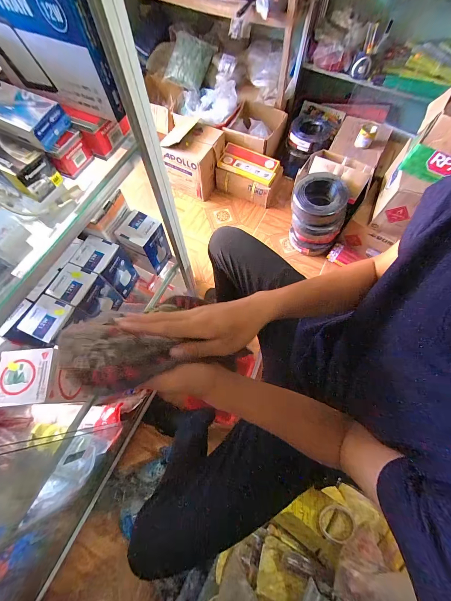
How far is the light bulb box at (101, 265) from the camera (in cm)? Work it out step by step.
Opposite edges: (81, 244), (136, 282)
Actual size: about 17.3 cm
Size in pixels = sqrt((136 - 81)^2 + (282 - 244)^2) = 67 px
Focal length: about 250 px
Depth = focal length * actual size / size in pixels = 250 * 17.3 / 67 = 64.6 cm
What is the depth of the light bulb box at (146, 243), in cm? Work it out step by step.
Opposite edges: (121, 223), (169, 260)
Actual size: about 16.4 cm
Size in pixels = sqrt((169 - 121)^2 + (260 - 223)^2) = 61 px
Depth = focal length * actual size / size in pixels = 250 * 16.4 / 61 = 67.2 cm
